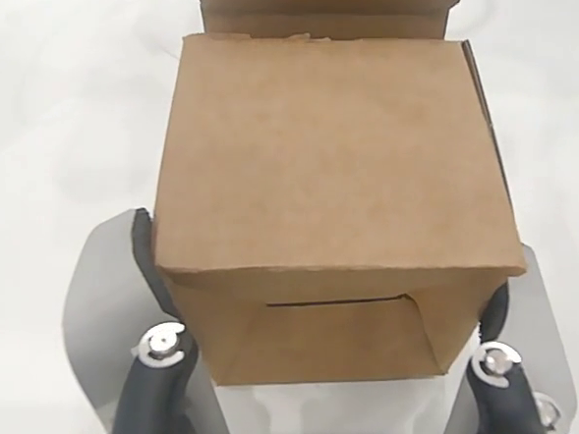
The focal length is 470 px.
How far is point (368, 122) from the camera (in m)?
0.117
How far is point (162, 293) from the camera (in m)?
0.092
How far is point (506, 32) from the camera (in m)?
0.289
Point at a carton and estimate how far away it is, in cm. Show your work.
Pixel: (332, 168)
Edges: (154, 209), (512, 209)
Size in pixels = 512 - 154 = 358 px
True size ≈ 7.9 cm
Depth = focal length · true size / size in pixels = 470 · 7.9 / 358 = 10.4 cm
